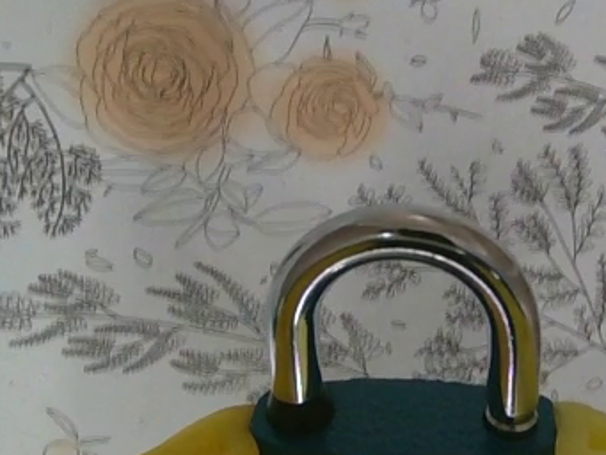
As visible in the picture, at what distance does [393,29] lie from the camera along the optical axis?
0.590ft

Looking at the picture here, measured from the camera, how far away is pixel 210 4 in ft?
0.553

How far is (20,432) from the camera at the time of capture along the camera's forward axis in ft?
0.627

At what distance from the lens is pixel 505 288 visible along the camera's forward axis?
0.252 feet

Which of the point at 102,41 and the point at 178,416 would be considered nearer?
the point at 102,41

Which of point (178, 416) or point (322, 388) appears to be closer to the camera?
point (322, 388)

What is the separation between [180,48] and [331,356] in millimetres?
96

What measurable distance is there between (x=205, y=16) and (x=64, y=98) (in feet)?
0.124

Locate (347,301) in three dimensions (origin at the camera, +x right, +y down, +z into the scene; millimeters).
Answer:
(13, 21, 201)

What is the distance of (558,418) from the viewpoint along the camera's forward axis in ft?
0.276

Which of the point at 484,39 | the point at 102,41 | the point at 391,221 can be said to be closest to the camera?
the point at 391,221

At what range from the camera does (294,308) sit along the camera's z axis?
82mm

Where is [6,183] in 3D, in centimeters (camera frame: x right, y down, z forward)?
(-6.8, -1.0, 17.1)

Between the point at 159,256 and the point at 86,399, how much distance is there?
0.043 m

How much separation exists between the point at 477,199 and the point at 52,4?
0.399 ft

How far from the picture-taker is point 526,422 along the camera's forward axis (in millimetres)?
81

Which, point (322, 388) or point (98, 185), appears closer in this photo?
point (322, 388)

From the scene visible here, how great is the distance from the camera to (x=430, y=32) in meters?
0.182

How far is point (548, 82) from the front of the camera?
19.5cm

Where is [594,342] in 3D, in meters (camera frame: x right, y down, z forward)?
(0.100, 0.040, 0.228)

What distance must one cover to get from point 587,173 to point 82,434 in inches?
6.44

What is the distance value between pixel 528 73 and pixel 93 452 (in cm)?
16.0

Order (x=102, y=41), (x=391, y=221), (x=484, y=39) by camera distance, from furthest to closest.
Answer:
(x=484, y=39) → (x=102, y=41) → (x=391, y=221)
